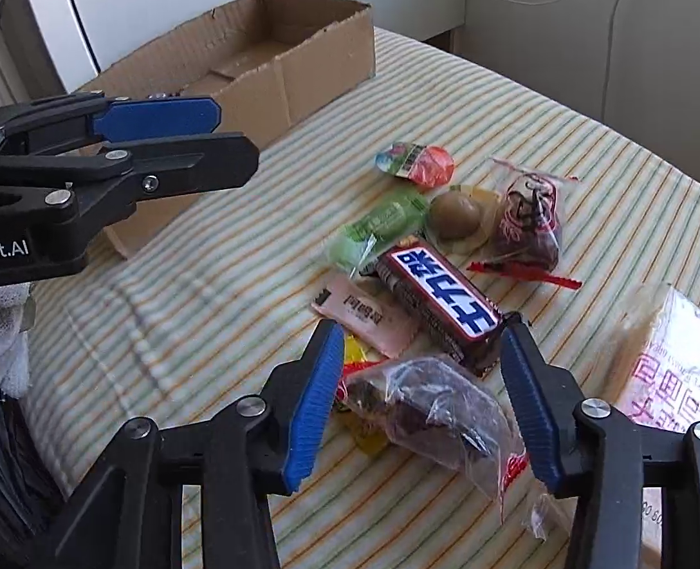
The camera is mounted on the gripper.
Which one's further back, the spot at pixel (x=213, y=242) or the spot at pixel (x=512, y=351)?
the spot at pixel (x=213, y=242)

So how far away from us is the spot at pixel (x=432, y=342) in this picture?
0.172 m

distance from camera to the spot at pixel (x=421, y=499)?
0.138 m

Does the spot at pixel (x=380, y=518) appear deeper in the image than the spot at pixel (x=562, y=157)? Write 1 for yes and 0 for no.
0

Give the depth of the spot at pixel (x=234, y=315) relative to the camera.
0.192 m

